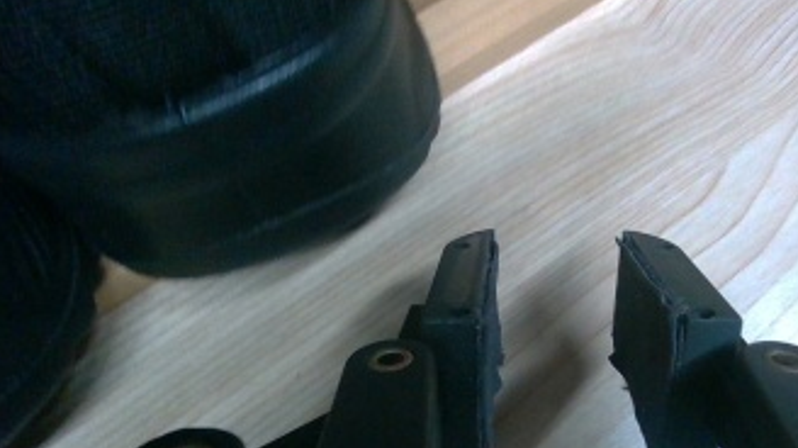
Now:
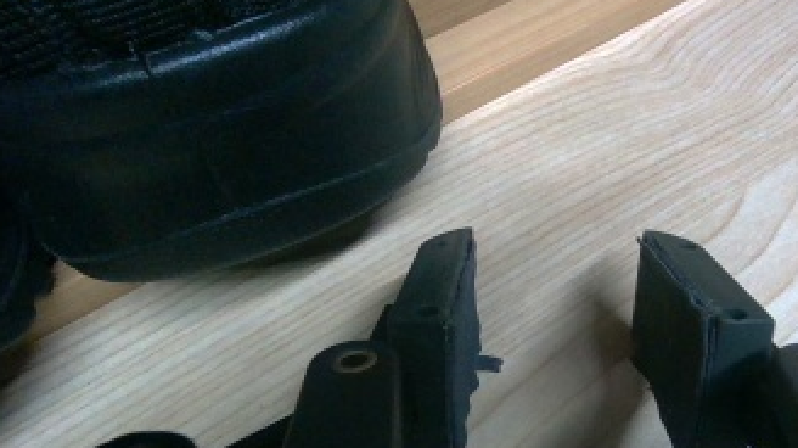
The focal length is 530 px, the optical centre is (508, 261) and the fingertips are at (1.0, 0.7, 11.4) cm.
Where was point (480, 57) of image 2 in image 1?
[476, 29]
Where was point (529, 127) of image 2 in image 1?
[524, 99]
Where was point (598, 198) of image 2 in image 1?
[590, 171]
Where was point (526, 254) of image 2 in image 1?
[524, 229]
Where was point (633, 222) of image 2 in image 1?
[621, 195]
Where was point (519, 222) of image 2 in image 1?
[516, 198]
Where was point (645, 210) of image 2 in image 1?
[633, 183]
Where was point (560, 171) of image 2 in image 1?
[554, 145]
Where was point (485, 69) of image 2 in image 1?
[481, 43]
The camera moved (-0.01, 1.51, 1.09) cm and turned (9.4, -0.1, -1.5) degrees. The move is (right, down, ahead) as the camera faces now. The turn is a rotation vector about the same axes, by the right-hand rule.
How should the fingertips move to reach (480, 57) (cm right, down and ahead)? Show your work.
Same point in image 1: (476, 29)
Lens distortion: small
With the camera's turn undone = (476, 29) rotated by (-9.4, 0.1, 1.5) degrees = (483, 126)
Shift in y = 126 - 57 = 69 px
Pixels from centre = 126 - 261 = -135 px
Depth = (focal length × move down - pixels from centre × move ahead) / shift = (530 × 1.51 - (-135) × 1.09) / 69 = (800.3 - (-147.15)) / 69 = 947.45 / 69 = 13.7 cm
Right of the camera = (x - centre x) × depth / focal length = (480 - 508) × 13.7 / 530 = -0.7 cm
Down from the camera = (y - centre y) × depth / focal length = (57 - 261) × 13.7 / 530 = -5.3 cm
Offset = (right, down, depth) - fingertips = (-0.7, -5.3, 13.7) - (1.0, 0.7, 11.4) = (-1.7, -6.0, 2.3) cm
Is that point where the fingertips would close? no
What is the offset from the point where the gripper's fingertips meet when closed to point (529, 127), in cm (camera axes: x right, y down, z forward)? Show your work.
Same point in image 1: (524, 99)
Lens distortion: small
With the camera's turn undone = (524, 99) rotated by (-9.4, 0.1, 1.5) degrees = (527, 191)
Shift in y = 191 - 127 = 64 px
Pixels from centre = 191 - 261 = -70 px
Depth = (focal length × move down - pixels from centre × move ahead) / shift = (530 × 1.51 - (-70) × 1.09) / 64 = (800.3 - (-76.3)) / 64 = 876.6 / 64 = 13.7 cm
Right of the camera = (x - centre x) × depth / focal length = (529 - 508) × 13.7 / 530 = 0.5 cm
Down from the camera = (y - centre y) × depth / focal length = (127 - 261) × 13.7 / 530 = -3.5 cm
Offset = (right, down, depth) - fingertips = (0.5, -3.5, 13.7) - (1.0, 0.7, 11.4) = (-0.5, -4.2, 2.3) cm
Is that point where the fingertips would close? no
